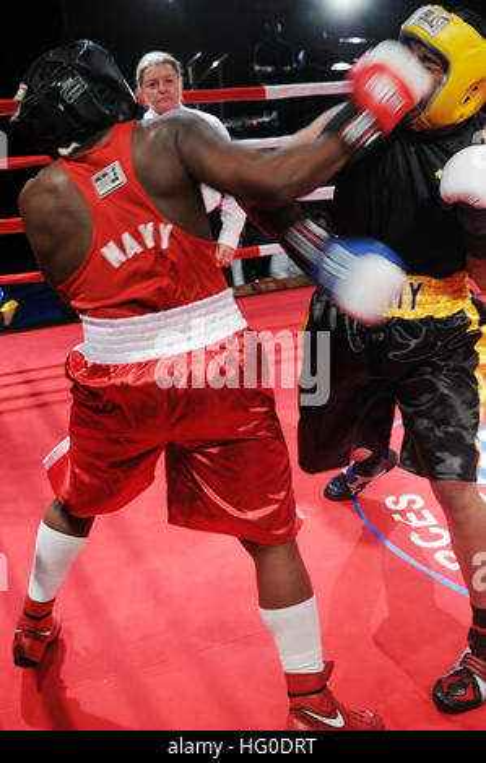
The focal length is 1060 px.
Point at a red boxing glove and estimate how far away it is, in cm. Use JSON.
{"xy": [381, 93], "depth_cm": 228.3}
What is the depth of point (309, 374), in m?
3.022
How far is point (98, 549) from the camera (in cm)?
343.3
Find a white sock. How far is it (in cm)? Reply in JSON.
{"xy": [52, 562], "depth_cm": 280.1}
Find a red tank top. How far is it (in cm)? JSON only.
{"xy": [132, 242], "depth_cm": 239.8}
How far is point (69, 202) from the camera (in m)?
2.396
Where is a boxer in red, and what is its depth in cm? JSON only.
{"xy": [164, 318], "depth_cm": 248.6}
